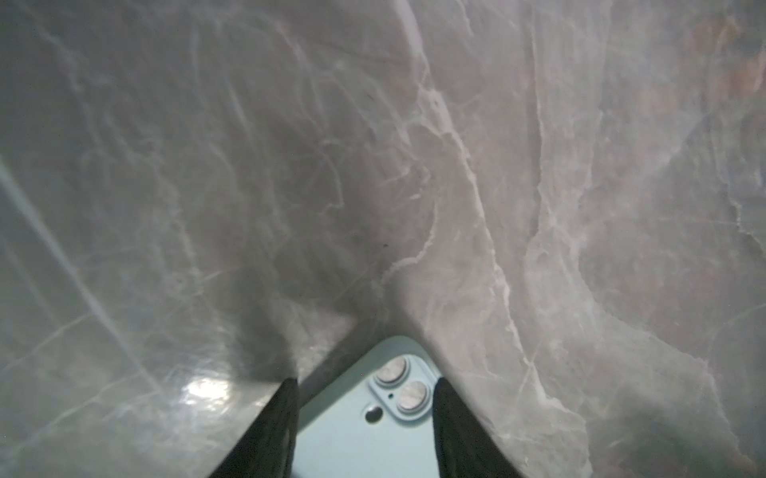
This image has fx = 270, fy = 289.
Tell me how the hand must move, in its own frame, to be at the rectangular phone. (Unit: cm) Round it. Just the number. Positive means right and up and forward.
0, -3, 1
